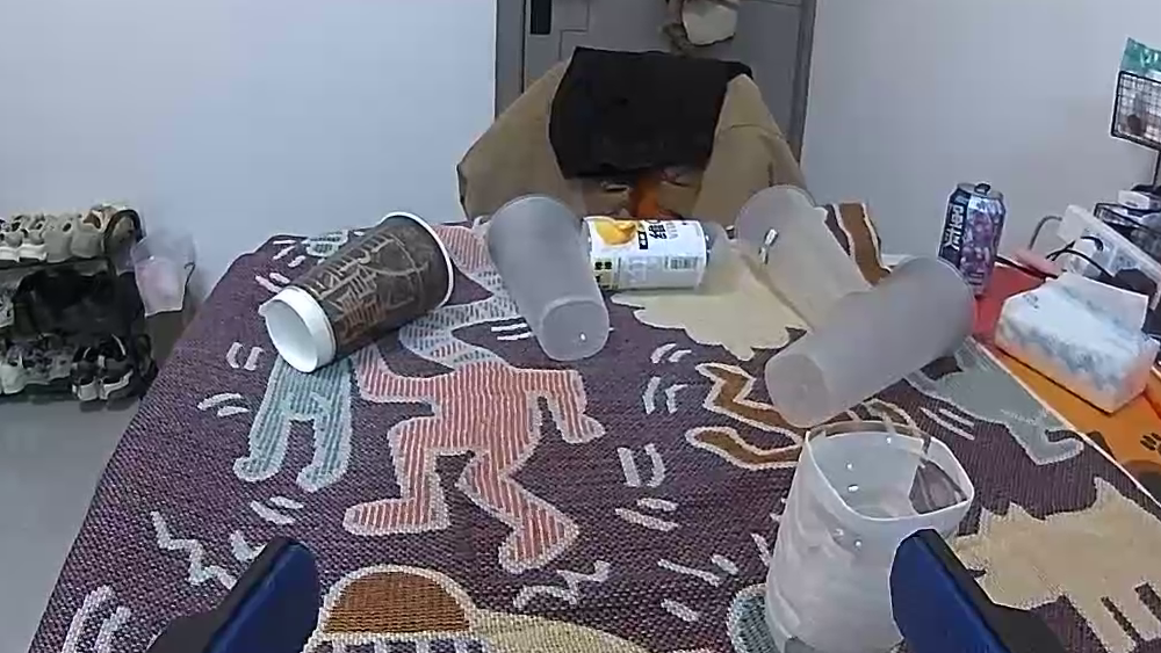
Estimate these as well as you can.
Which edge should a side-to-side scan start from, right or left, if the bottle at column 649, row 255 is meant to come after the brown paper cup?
Left
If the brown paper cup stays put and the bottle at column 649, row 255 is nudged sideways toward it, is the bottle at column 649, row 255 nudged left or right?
Left
